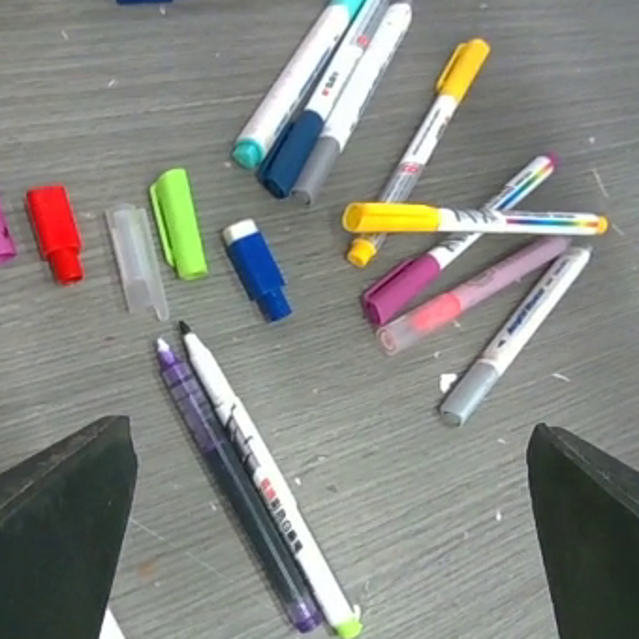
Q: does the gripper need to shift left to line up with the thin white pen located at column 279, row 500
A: Yes
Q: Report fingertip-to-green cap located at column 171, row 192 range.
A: 16.2 cm
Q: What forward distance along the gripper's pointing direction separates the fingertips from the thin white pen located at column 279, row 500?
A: 4.8 cm
